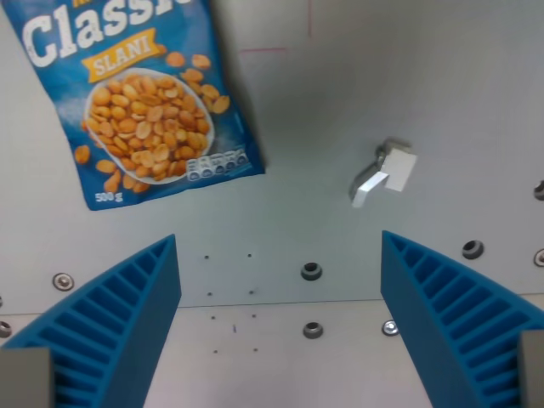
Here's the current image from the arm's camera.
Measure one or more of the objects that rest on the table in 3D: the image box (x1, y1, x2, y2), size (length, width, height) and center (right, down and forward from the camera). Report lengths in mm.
white metal bracket: [349, 141, 417, 207], [57, 29, 23], [83, -21, 389] mm

